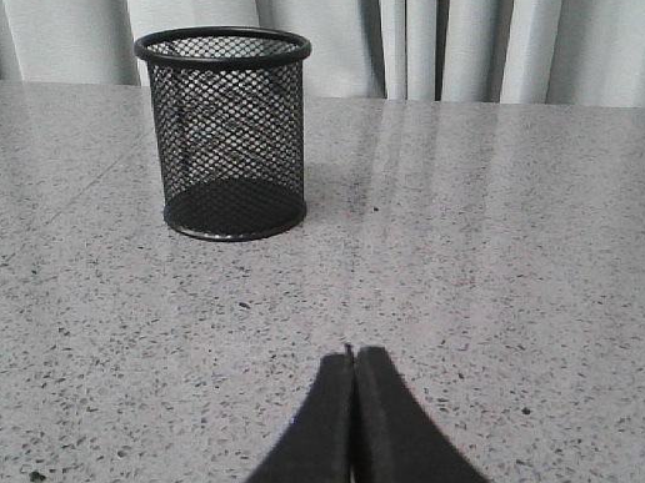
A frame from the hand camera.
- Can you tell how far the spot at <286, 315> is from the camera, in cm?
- Approximately 27 centimeters
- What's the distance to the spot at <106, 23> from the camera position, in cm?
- Approximately 61 centimeters
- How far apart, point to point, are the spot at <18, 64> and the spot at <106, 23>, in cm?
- Approximately 10 centimeters
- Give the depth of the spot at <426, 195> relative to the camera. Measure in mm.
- Approximately 386 millimeters
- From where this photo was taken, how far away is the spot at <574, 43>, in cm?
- Approximately 59 centimeters
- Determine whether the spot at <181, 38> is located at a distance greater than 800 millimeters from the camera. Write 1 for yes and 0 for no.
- 0
